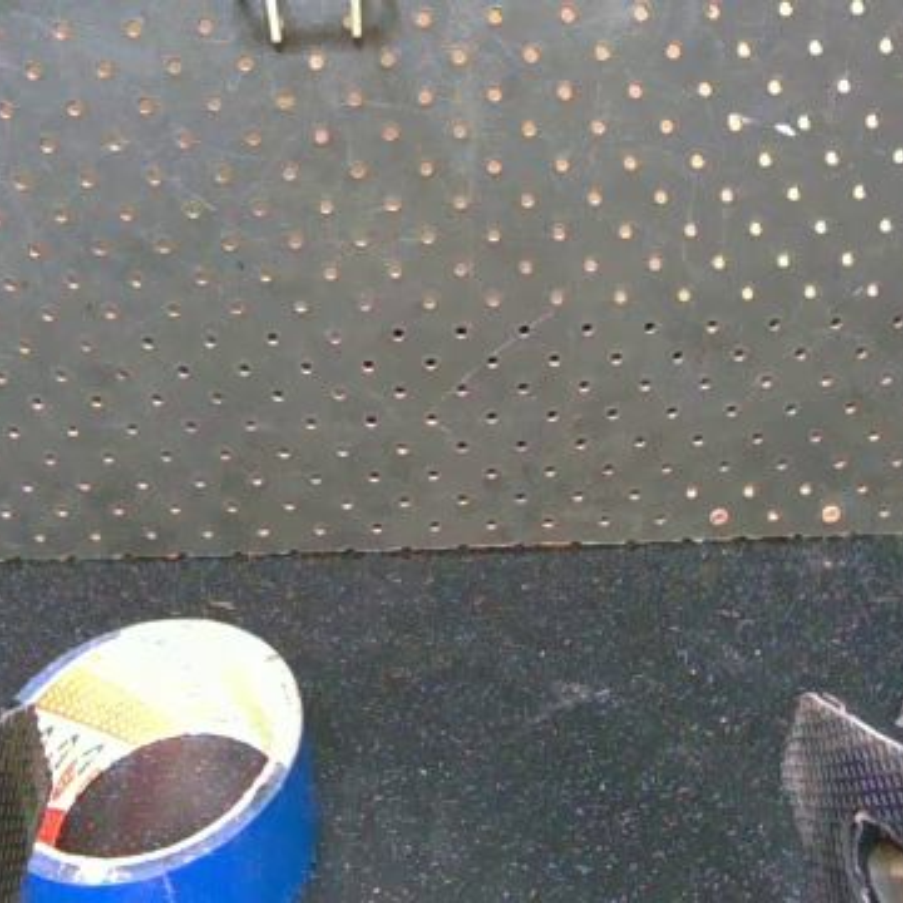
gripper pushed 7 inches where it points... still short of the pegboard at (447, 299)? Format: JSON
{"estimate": true}
